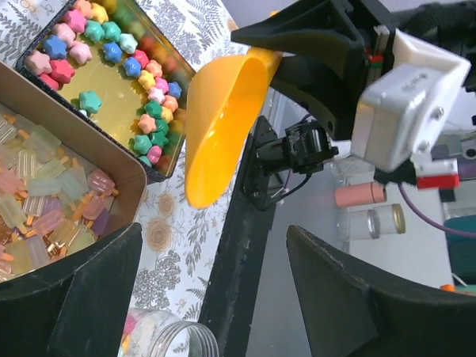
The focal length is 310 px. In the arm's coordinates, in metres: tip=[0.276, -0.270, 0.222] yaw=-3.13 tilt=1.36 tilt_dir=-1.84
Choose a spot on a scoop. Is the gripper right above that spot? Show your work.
Scoop: at (226, 94)
Going straight down, the gripper lands at: (39, 261)
Error right in the picture ≈ -0.005 m, ignoring height (the point only appears right of the landing spot because of the viewpoint)
Error up in the picture ≈ 0.069 m
Picture right, in the arm's axes = (cos(yaw), sin(yaw)) = (cos(-3.13), sin(-3.13)) = (-1.000, -0.012)
Picture up, in the arm's axes = (-sin(yaw), cos(yaw)) = (0.012, -1.000)
Move = error right * picture right + error up * picture up = -0.005 * (-1.000, -0.012) + 0.069 * (0.012, -1.000) = (0.006, -0.069) m
New position = tip + move = (0.276, -0.270) + (0.006, -0.069) = (0.282, -0.339) m
Distance to move = sqrt(0.006^2 + (-0.069)^2) = 0.069 m
Lined up (within 0.02 m)? 0.069 >= 0.02, so no
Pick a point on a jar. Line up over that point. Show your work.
Jar: at (163, 347)
Going straight down, the gripper lands at: (39, 261)
Error right in the picture ≈ 0.048 m
Error up in the picture ≈ -0.063 m
Picture right, in the arm's axes = (cos(yaw), sin(yaw)) = (cos(-3.13), sin(-3.13)) = (-1.000, -0.012)
Picture up, in the arm's axes = (-sin(yaw), cos(yaw)) = (0.012, -1.000)
Move = error right * picture right + error up * picture up = 0.048 * (-1.000, -0.012) + (-0.063) * (0.012, -1.000) = (-0.049, 0.062) m
New position = tip + move = (0.276, -0.270) + (-0.049, 0.062) = (0.227, -0.208) m
Distance to move = sqrt((-0.049)^2 + 0.062^2) = 0.079 m
Already lined up (within 0.02 m)? 0.079 >= 0.02, so no
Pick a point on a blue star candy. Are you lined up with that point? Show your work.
Blue star candy: at (112, 51)
Going straight down, the gripper lands at: (39, 261)
Error right in the picture ≈ 0.028 m
Error up in the picture ≈ 0.238 m
Picture right, in the arm's axes = (cos(yaw), sin(yaw)) = (cos(-3.13), sin(-3.13)) = (-1.000, -0.012)
Picture up, in the arm's axes = (-sin(yaw), cos(yaw)) = (0.012, -1.000)
Move = error right * picture right + error up * picture up = 0.028 * (-1.000, -0.012) + 0.238 * (0.012, -1.000) = (-0.025, -0.238) m
New position = tip + move = (0.276, -0.270) + (-0.025, -0.238) = (0.251, -0.508) m
Distance to move = sqrt((-0.025)^2 + (-0.238)^2) = 0.239 m
Lined up (within 0.02 m)? 0.239 >= 0.02, so no
